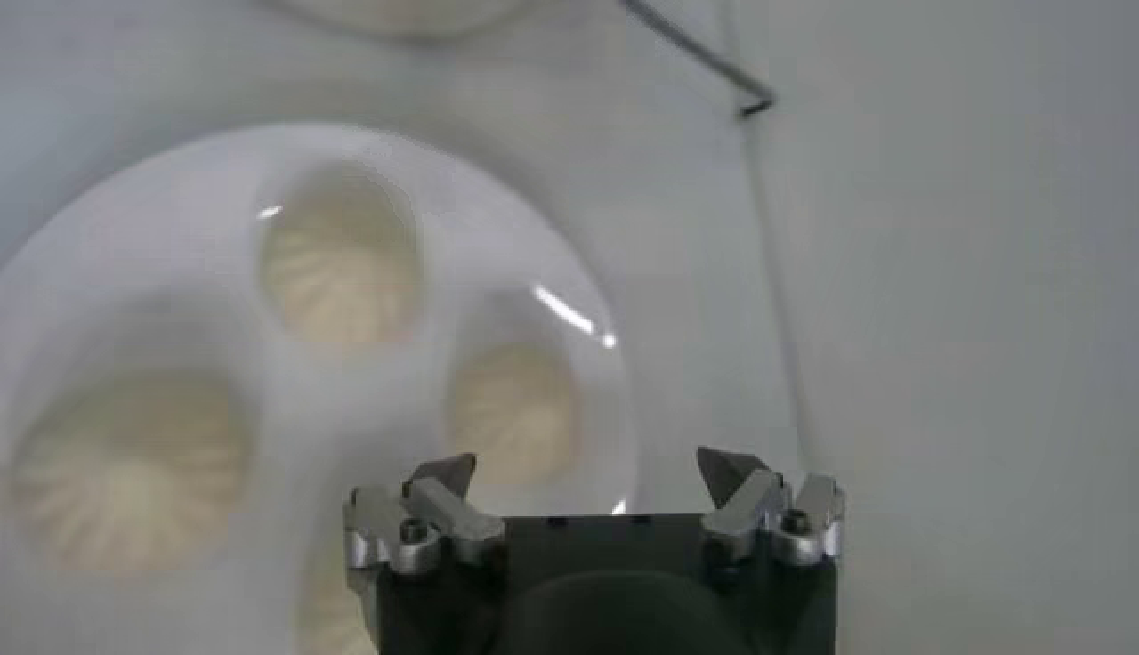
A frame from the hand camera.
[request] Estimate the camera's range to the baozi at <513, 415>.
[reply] Approximately 35.8 centimetres.
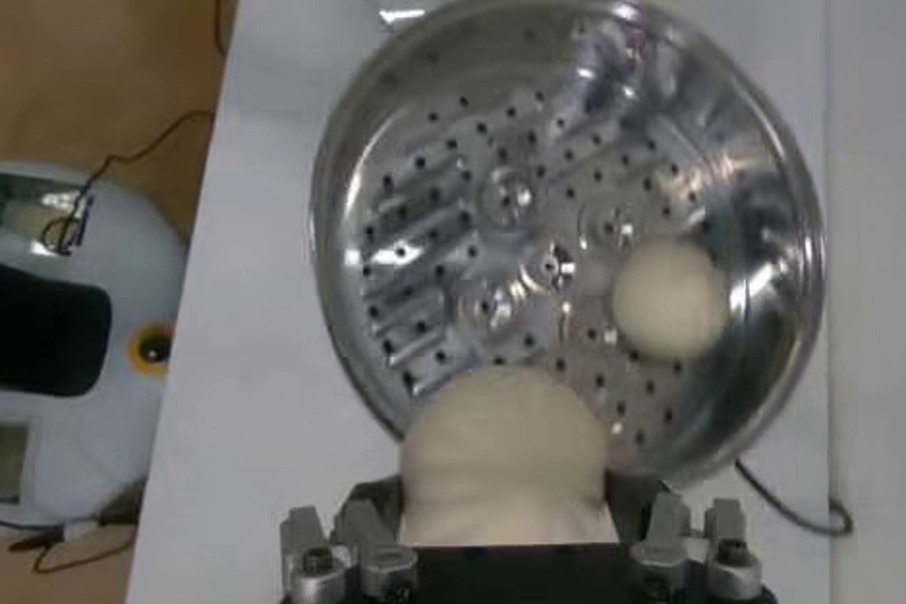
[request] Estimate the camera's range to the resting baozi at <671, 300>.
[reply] Approximately 39.3 centimetres.
